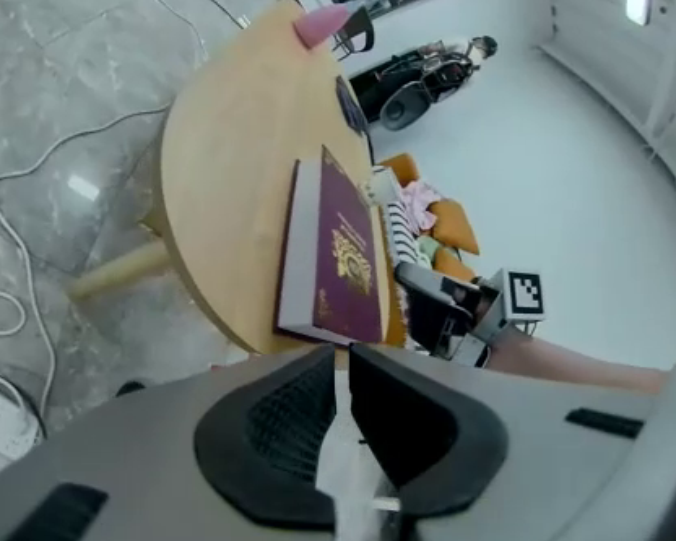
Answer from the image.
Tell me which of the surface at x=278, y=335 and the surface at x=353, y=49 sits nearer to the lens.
the surface at x=278, y=335
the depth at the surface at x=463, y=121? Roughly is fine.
7 ft
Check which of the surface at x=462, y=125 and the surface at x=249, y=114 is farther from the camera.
the surface at x=462, y=125
